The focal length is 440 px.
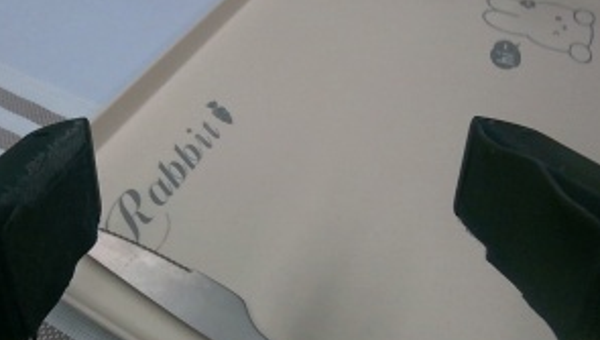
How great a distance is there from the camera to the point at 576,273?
77 millimetres

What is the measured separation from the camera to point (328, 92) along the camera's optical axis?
0.266 metres

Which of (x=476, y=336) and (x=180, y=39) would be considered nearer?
(x=476, y=336)

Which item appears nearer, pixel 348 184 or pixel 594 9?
pixel 348 184

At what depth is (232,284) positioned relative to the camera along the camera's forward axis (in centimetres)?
18.5

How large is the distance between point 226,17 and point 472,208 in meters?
0.243

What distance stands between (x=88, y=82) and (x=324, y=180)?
15.3cm

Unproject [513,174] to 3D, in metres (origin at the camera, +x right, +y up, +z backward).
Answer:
(0.039, -0.001, -0.087)

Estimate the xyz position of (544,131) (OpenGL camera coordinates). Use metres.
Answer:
(0.138, 0.022, -0.267)

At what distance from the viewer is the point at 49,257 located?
0.242 feet

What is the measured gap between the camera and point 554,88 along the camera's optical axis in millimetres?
292

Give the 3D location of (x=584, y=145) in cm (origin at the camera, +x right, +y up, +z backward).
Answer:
(15.6, 1.4, -26.3)

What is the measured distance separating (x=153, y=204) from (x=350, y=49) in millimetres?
167

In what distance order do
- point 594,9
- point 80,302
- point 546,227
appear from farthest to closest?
1. point 594,9
2. point 80,302
3. point 546,227

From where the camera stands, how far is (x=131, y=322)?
6.63 inches

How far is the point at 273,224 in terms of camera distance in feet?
0.673

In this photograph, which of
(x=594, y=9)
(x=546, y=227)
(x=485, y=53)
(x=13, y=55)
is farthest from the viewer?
(x=594, y=9)

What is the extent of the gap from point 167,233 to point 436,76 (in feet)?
0.630

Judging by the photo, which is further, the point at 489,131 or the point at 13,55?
the point at 13,55

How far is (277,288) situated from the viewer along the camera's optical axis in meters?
0.186

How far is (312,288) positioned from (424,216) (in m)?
0.067

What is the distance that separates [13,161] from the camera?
7.3 centimetres
